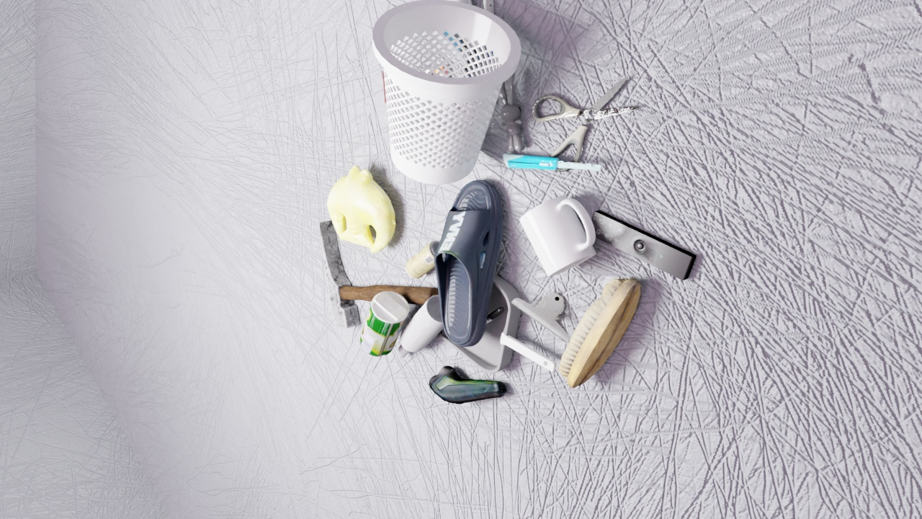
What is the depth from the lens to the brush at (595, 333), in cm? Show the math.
Opposite edges: (634, 278), (568, 386)
Real size parallel to the image plane ≈ 17.4 cm
Size in pixels = √((634 - 568)² + (386 - 278)²) = 127 px
Focal length ≈ 660 px
Depth = focal length × real size / size in pixels = 660 × 17.4 / 127 = 90.4 cm
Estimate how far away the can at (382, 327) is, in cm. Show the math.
Opposite edges: (398, 293), (369, 353)
Real size parallel to the image plane ≈ 12.0 cm
Size in pixels = √((398 - 369)² + (353 - 293)²) = 67 px
Depth = focal length × real size / size in pixels = 660 × 12.0 / 67 = 118.2 cm
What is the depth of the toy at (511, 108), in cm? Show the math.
Opposite edges: (507, 79), (517, 153)
Real size parallel to the image plane ≈ 10.8 cm
Size in pixels = √((517 - 507)² + (153 - 79)²) = 75 px
Depth = focal length × real size / size in pixels = 660 × 10.8 / 75 = 95.0 cm
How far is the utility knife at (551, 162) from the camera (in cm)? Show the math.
Opposite edges: (503, 160), (601, 167)
Real size parallel to the image plane ≈ 13.8 cm
Size in pixels = √((601 - 503)² + (167 - 160)²) = 98 px
Depth = focal length × real size / size in pixels = 660 × 13.8 / 98 = 92.9 cm
